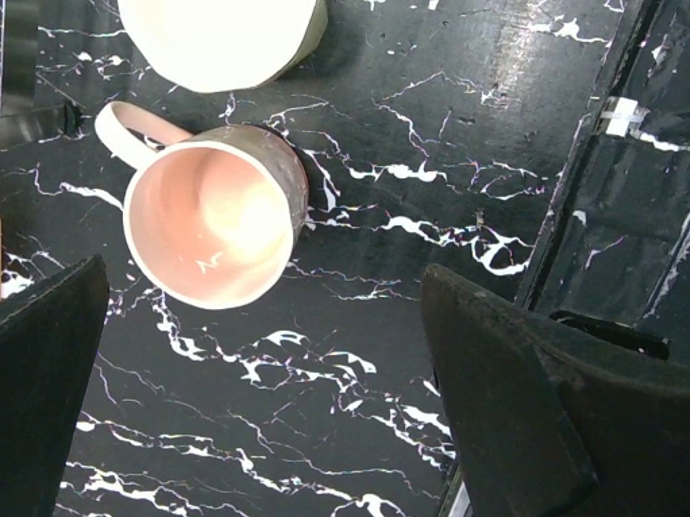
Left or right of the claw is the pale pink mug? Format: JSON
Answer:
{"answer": "left"}
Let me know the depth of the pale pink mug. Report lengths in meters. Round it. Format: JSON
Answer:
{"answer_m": 0.35}
